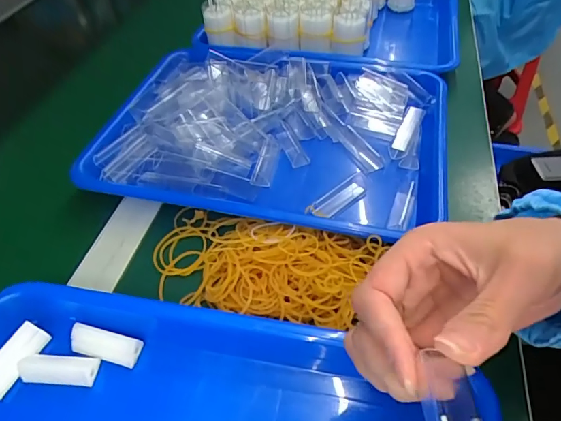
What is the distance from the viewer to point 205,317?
27.1 centimetres

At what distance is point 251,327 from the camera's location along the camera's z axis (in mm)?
266

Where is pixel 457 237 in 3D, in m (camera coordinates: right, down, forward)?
(0.084, 0.013, 0.197)

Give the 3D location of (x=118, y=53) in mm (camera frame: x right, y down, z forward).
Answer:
(-599, -579, 1531)

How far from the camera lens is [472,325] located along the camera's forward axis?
15.8 cm

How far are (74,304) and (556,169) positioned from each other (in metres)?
0.758

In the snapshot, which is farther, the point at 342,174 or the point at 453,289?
the point at 342,174

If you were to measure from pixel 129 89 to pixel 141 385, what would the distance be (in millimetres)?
1490

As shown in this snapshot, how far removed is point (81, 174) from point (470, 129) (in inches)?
41.18

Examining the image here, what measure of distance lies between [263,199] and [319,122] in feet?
0.363

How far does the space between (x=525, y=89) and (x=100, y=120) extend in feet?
5.269

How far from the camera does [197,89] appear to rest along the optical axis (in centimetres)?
44.9

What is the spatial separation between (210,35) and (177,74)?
7.9cm

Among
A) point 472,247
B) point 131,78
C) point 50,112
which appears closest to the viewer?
point 472,247

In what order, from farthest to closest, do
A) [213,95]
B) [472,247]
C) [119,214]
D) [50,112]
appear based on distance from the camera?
[50,112] > [213,95] > [119,214] > [472,247]

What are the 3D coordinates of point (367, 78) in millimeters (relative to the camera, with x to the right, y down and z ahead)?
(93, -141, 446)

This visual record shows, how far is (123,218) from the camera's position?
1.239 ft

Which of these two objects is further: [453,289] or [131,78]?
[131,78]

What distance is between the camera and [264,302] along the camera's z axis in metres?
0.286

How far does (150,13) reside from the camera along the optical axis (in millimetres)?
1330

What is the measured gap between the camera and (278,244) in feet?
1.017

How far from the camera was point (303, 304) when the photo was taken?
11.30 inches

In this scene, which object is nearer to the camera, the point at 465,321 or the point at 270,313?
the point at 465,321
